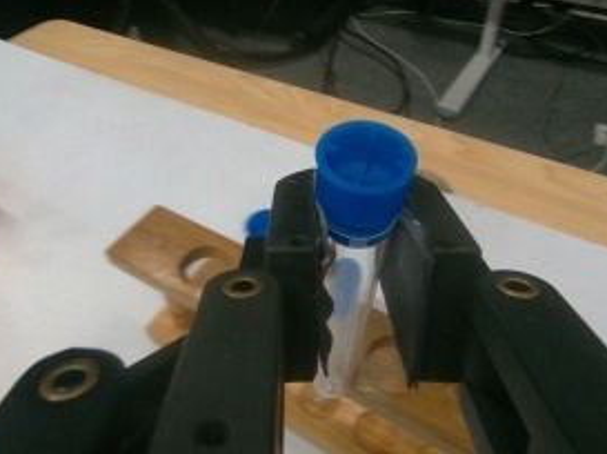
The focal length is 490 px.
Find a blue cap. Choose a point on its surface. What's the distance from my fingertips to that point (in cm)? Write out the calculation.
Where the fingertips would meet: pixel (341, 214), depth ≈ 11.2 cm
Blue cap: pixel (365, 154), depth ≈ 7.2 cm
Ahead = object depth − fingertip depth = 7.2 − 11.2 = -4.0 cm
Right of the fingertips ≈ 0.0 cm
Down from the fingertips ≈ -1.1 cm
Distance = √(ahead² + right² + down²) = √((-4.0)² + 0.0² + (-1.1)²) = 4.1 cm
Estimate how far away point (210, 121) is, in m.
0.433
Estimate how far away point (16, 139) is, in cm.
42.6
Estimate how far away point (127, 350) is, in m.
0.277
